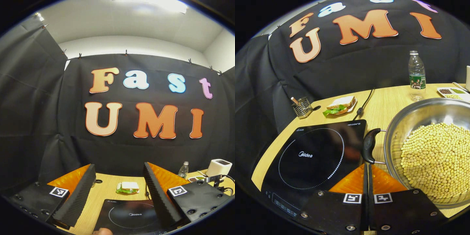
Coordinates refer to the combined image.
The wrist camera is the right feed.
The depth of the black induction cooktop at <313, 156> is 8 inches.
As the crow flies, the black induction cooktop at <313, 156> to the steel pot at <431, 111> is 12 inches.
The z-distance from the camera to the plate at <352, 107> is 16 inches.
The spot at <383, 60> and the plate at <352, 107> are 15 inches apart.
The distance from the camera to the steel pot at <431, 111> is 8 inches.
